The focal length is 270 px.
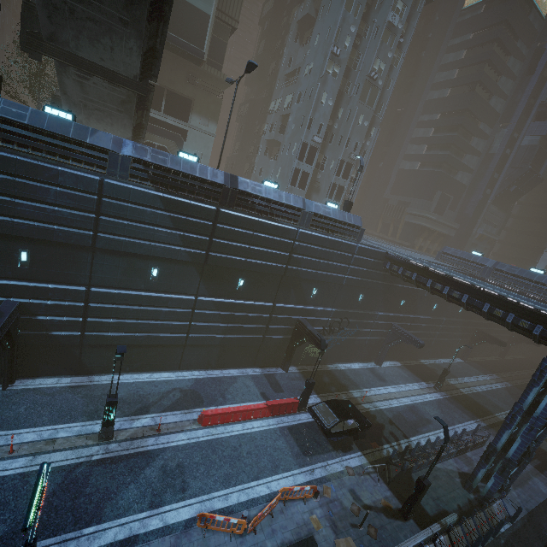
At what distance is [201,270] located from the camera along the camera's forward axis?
17734mm

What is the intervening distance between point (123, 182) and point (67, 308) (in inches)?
298

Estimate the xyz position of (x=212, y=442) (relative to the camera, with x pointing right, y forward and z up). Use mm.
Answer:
(-3386, 15156, -9354)

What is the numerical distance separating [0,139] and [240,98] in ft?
229

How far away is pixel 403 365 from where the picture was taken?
3144cm

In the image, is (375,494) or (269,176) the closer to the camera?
(375,494)

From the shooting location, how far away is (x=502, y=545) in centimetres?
1494

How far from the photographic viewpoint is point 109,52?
13922 millimetres

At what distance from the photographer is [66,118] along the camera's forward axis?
13734 millimetres

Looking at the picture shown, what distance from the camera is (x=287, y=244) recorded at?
19.6 metres

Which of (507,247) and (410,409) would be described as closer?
(410,409)

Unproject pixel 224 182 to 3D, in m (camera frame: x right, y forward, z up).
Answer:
(-3.01, 16.77, 5.58)

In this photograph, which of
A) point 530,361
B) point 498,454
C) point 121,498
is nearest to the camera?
point 121,498

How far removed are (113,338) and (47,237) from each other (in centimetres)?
669

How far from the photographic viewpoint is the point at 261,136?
42.1 metres

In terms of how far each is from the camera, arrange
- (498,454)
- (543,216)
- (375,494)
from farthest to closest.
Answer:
(543,216), (498,454), (375,494)

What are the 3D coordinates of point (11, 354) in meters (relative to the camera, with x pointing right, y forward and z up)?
(-13.76, 14.37, -4.24)

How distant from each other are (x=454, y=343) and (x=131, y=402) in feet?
125

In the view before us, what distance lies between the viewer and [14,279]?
13820 millimetres

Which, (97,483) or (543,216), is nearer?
(97,483)

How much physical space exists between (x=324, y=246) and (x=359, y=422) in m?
12.2

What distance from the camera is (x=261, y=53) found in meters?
42.1

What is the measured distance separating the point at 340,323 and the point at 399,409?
8.49m
